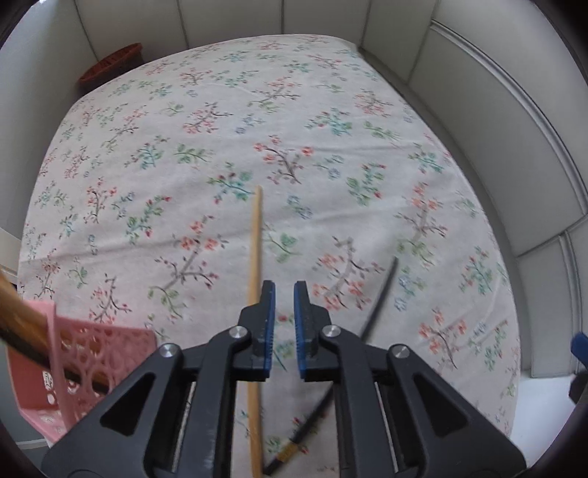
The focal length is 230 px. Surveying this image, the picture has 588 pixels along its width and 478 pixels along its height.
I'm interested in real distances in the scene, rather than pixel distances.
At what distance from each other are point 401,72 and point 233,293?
38.72 inches

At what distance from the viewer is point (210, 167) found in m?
0.191

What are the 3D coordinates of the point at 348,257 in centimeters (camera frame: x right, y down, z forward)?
(4.7, 1.9, 16.1)

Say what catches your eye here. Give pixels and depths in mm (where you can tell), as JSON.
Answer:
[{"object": "pink perforated plastic basket", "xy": [99, 353]}, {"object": "floral-clothed counter", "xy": [330, 165], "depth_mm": 193}, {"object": "slim black chopstick", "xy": [383, 293], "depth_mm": 149}, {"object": "pale wooden chopstick", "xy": [255, 257], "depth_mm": 160}]

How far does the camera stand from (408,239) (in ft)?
0.543

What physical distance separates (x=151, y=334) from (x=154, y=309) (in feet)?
0.064

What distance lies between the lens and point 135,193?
0.180m

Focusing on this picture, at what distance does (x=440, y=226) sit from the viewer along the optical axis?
0.170 m

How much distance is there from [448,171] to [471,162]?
0.542 m

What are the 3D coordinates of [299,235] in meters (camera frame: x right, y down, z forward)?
(0.011, 0.003, 0.168)

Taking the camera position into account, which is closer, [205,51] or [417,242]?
[417,242]

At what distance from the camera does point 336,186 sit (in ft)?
0.607

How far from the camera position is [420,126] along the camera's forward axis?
0.723 feet

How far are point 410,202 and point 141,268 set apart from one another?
0.237m

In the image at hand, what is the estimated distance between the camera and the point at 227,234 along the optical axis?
0.168 metres

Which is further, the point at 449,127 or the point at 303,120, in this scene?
the point at 449,127

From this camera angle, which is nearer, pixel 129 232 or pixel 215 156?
pixel 129 232

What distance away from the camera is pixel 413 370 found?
0.052 meters
